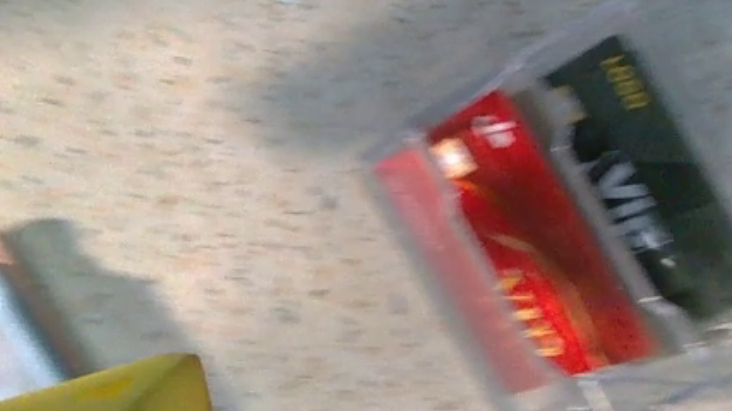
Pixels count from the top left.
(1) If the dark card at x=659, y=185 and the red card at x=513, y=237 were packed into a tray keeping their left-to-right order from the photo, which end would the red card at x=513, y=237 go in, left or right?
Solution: left
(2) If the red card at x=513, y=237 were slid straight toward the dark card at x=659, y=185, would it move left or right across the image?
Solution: right
